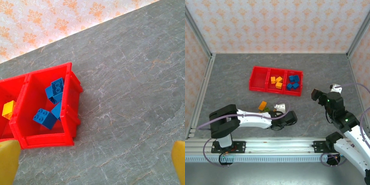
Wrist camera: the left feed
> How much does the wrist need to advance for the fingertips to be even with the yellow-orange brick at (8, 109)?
27.2cm
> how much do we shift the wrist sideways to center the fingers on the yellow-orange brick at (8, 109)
left 23.5cm
